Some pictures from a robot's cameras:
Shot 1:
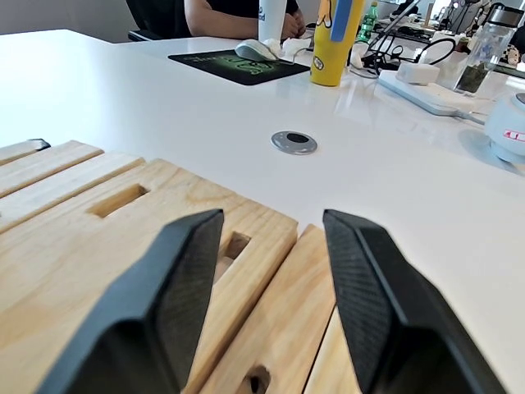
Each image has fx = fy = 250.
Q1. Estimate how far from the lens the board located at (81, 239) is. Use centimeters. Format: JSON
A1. {"estimate_cm": 13.8}

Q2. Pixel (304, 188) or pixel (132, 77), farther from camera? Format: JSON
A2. {"estimate": "pixel (132, 77)"}

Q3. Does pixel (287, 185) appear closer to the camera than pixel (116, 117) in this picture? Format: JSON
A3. {"estimate": true}

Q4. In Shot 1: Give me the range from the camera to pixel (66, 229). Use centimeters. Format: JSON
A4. {"estimate_cm": 14.2}

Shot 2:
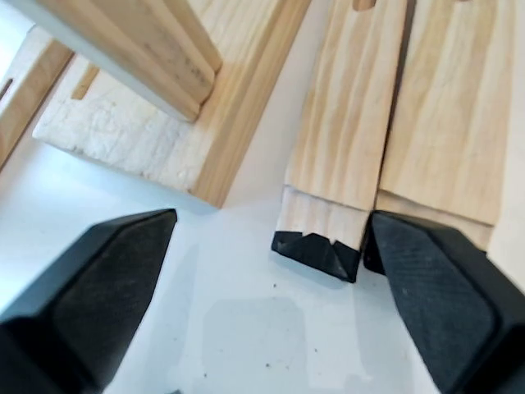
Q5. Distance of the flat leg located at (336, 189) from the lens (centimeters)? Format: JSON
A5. {"estimate_cm": 10.2}

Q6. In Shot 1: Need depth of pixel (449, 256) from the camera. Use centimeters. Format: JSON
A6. {"estimate_cm": 19.4}

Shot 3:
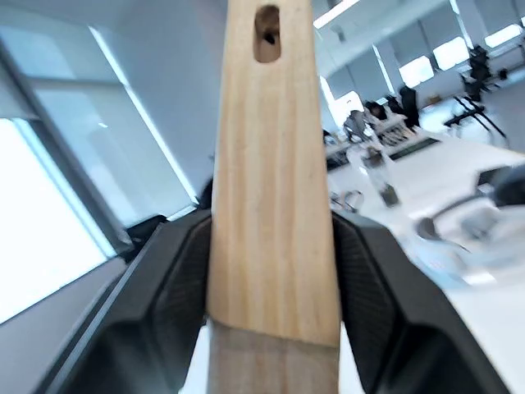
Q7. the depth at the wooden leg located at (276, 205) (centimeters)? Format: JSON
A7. {"estimate_cm": 8.0}

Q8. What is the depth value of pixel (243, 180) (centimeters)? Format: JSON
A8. {"estimate_cm": 8.3}

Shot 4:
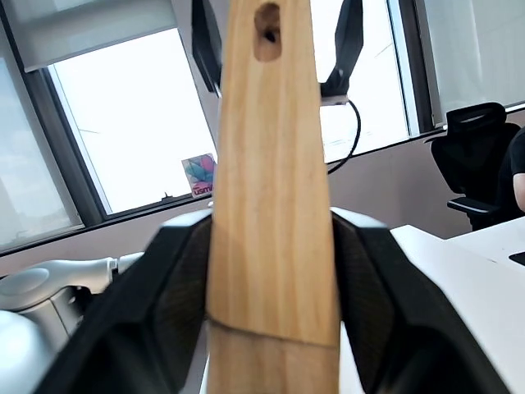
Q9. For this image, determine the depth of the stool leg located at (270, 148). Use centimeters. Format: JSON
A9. {"estimate_cm": 8.9}

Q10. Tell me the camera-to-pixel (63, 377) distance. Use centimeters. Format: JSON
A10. {"estimate_cm": 4.2}

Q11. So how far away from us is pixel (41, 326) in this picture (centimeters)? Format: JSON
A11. {"estimate_cm": 20.5}

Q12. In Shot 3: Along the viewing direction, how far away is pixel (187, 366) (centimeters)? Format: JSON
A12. {"estimate_cm": 6.8}

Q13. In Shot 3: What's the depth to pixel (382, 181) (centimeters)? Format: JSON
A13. {"estimate_cm": 80.4}

